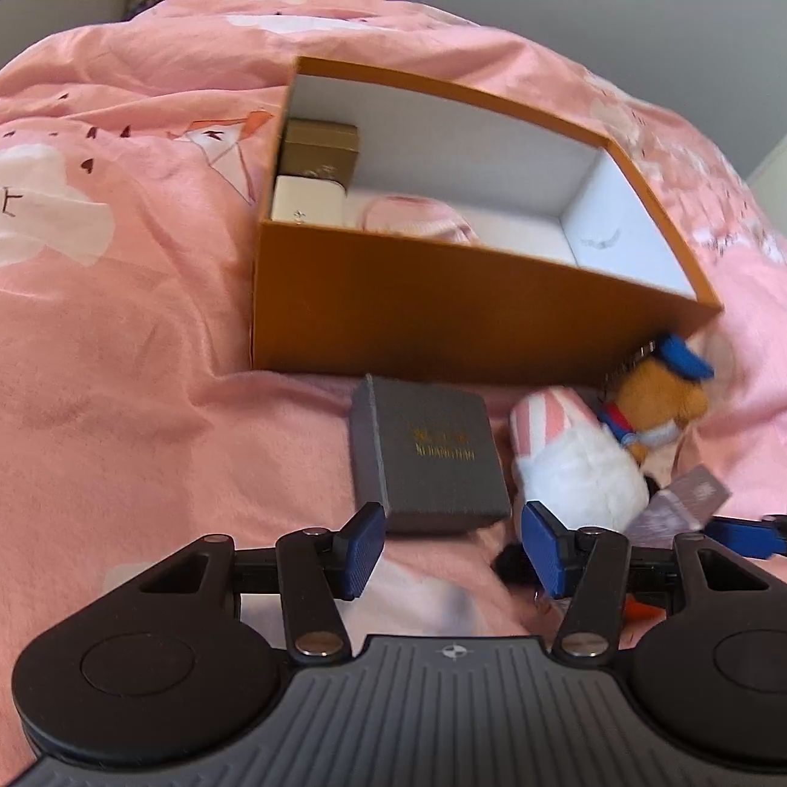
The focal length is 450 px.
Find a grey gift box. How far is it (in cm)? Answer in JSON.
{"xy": [434, 464], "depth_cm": 21.8}
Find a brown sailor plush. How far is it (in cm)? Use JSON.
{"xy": [664, 388], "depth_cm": 26.9}
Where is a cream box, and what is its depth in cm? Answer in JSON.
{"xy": [307, 203], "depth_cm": 29.4}
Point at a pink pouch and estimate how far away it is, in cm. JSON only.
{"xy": [416, 221], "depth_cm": 28.0}
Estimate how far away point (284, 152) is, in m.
0.286
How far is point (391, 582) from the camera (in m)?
0.181
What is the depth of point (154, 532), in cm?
14.3
